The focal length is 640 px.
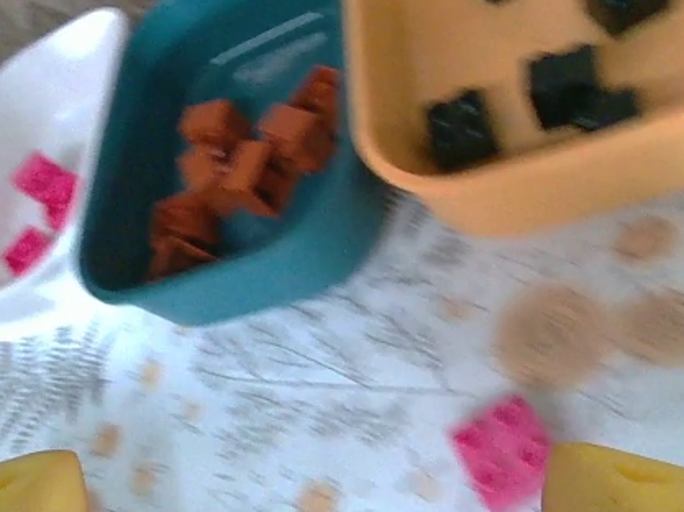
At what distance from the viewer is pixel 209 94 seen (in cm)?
45.3

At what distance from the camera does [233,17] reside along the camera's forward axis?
17.23 inches

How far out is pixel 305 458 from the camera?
0.290 meters

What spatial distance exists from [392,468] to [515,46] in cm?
22.5

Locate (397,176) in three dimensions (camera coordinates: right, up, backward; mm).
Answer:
(22, 32, -257)

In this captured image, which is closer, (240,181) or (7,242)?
(240,181)

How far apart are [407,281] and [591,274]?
0.082 meters

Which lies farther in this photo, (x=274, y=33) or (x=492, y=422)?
(x=274, y=33)

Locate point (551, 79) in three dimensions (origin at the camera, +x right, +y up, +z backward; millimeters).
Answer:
(91, 77, -281)

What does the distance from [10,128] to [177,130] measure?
0.589 ft

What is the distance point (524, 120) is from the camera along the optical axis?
31.8cm

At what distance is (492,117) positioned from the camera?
0.324 metres

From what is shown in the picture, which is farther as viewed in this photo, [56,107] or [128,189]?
[56,107]

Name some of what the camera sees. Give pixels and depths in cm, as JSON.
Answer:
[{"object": "orange tray", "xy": [548, 194], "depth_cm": 25.4}, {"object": "teal tray", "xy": [255, 276], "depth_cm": 28.8}]

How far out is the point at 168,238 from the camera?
1.178 feet

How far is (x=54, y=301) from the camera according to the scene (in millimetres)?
373

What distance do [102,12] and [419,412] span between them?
0.376m

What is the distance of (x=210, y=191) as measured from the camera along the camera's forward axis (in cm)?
36.5
